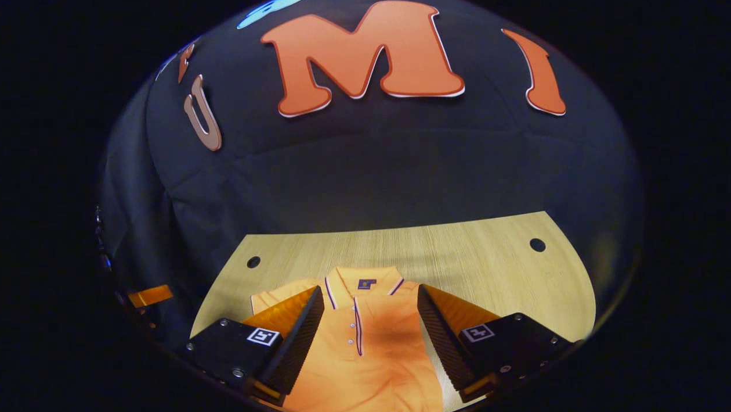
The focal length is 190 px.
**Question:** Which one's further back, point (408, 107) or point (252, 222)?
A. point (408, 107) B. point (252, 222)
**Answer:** B

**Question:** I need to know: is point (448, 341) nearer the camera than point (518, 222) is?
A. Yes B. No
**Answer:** A

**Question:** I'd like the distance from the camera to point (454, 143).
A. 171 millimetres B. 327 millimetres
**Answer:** B

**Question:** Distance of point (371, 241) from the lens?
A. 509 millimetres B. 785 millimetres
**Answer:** A

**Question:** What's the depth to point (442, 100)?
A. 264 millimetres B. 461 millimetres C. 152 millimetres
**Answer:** A

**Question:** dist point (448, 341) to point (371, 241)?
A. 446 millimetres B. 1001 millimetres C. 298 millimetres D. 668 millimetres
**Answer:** A

